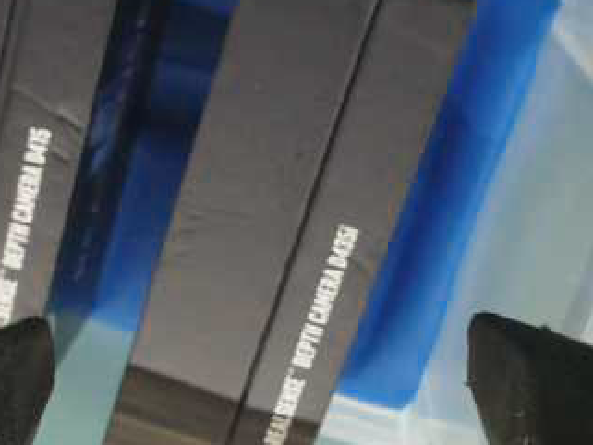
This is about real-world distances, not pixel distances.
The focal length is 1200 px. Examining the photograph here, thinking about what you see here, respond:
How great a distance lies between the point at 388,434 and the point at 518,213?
0.302ft

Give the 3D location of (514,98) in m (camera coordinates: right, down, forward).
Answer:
(0.065, -0.037, 0.363)

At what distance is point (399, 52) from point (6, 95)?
95 millimetres

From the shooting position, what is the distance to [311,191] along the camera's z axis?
29.5 centimetres

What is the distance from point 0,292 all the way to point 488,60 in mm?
159

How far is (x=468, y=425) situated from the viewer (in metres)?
0.329

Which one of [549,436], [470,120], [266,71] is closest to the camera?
[549,436]

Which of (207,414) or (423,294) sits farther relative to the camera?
(423,294)

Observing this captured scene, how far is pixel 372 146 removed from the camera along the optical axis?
11.48 inches

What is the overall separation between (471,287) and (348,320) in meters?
0.078

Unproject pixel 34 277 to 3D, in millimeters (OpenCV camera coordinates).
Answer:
(-67, 14, 305)

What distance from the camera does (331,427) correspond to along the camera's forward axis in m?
0.389

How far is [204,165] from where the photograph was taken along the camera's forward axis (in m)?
0.296

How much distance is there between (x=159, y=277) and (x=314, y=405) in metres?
0.052

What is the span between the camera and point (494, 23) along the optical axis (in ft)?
1.178

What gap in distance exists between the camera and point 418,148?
0.955 feet

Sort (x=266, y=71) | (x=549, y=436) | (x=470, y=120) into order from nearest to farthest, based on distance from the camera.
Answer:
(x=549, y=436), (x=266, y=71), (x=470, y=120)

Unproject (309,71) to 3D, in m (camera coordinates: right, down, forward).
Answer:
(0.003, -0.036, 0.288)

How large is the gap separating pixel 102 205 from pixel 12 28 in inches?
3.19

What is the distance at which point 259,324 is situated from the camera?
30.3cm

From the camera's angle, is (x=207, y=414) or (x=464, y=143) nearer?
(x=207, y=414)

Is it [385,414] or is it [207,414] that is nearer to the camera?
[207,414]

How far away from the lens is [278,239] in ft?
0.978
